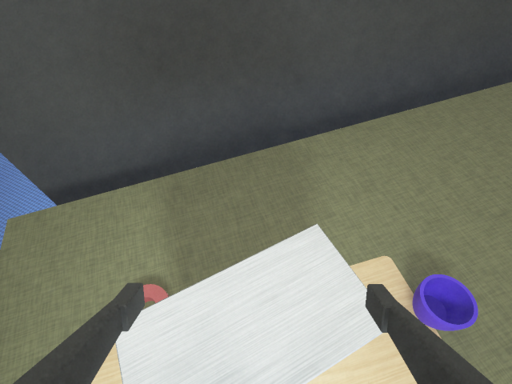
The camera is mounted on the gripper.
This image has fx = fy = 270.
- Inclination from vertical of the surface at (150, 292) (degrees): 90
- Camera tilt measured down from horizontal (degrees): 53
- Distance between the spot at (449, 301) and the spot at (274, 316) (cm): 32.9
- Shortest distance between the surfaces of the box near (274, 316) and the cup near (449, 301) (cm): 12.8
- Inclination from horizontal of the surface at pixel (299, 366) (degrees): 0
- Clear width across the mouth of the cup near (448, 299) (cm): 5.7
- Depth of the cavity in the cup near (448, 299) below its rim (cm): 4.5
